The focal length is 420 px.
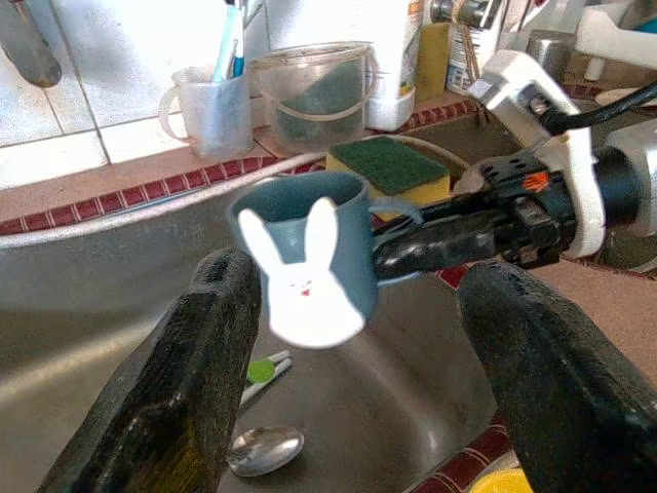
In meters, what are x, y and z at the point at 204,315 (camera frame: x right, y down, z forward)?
(-0.022, 0.013, 0.073)

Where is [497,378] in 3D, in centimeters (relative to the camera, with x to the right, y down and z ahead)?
(3.5, 2.9, 8.7)

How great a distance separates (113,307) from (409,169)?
31.8 centimetres

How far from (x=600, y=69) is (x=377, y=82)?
0.412 meters

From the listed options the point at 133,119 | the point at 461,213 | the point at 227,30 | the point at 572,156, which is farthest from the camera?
the point at 133,119

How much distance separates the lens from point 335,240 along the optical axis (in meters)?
0.195

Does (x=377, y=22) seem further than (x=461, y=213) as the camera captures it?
Yes

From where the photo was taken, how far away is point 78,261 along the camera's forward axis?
1.203ft

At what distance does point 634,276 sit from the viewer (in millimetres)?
280

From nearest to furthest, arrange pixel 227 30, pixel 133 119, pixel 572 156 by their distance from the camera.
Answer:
pixel 572 156, pixel 227 30, pixel 133 119

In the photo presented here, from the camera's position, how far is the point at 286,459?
12.93 inches

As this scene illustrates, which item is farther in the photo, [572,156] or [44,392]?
[44,392]

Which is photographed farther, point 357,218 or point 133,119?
point 133,119

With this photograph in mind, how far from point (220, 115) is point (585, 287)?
34.0 cm

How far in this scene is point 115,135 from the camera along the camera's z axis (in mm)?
414

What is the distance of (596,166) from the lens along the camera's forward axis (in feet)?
0.659

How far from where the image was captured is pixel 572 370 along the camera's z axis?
0.064m

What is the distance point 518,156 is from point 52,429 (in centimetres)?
43.8

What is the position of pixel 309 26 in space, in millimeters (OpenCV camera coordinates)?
(-25, -246, 469)

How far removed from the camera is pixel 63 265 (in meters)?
0.361

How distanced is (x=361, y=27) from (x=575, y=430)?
448mm

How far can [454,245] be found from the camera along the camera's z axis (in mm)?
203

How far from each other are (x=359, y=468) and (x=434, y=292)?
0.164 meters
